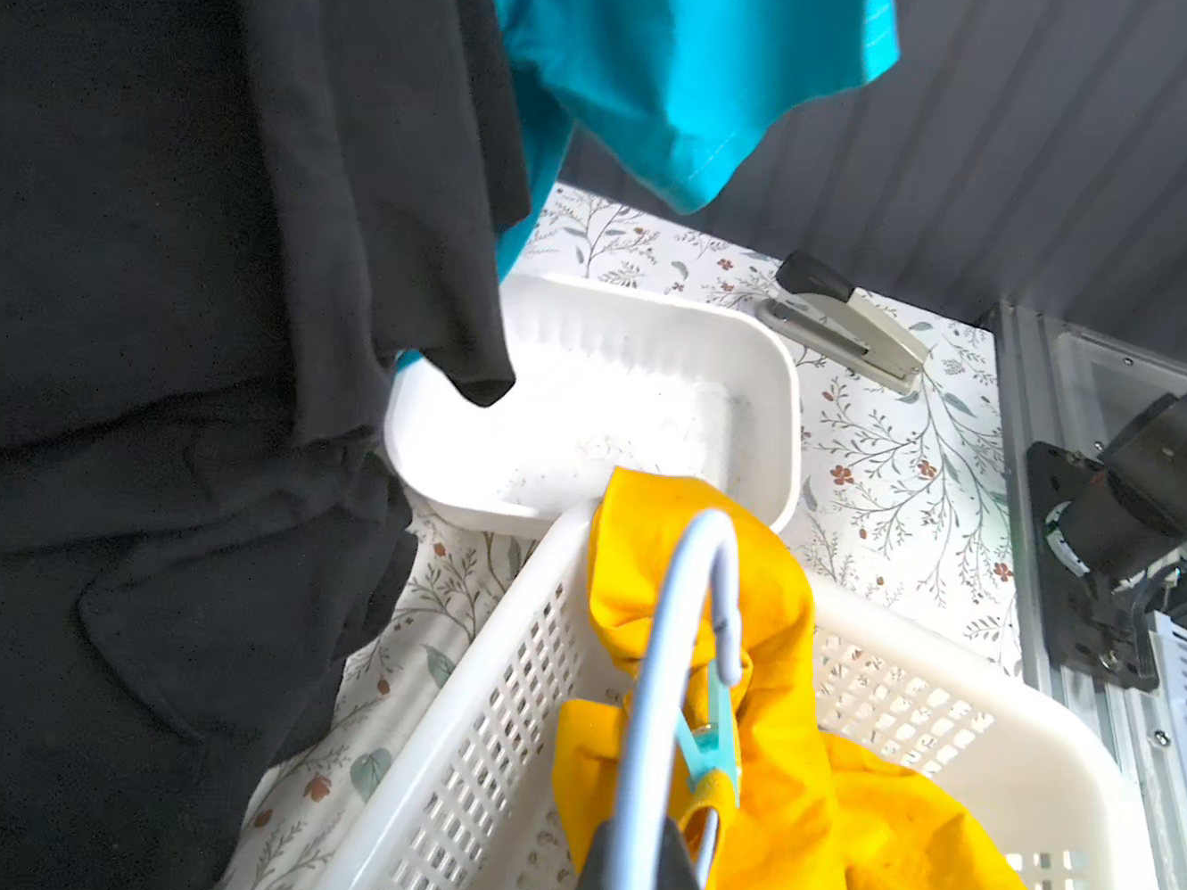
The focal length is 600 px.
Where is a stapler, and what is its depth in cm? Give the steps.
Location: (820, 314)
Edge pixels: (777, 284), (920, 369)
Apparent size = √((920 - 777)² + (369 - 284)²) = 166 px
True size ≈ 14.1 cm
Depth = focal length · true size / apparent size = 600 · 14.1 / 166 = 51.0 cm
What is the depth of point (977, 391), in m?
0.549
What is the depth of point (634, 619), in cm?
26.7
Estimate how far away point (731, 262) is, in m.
0.607
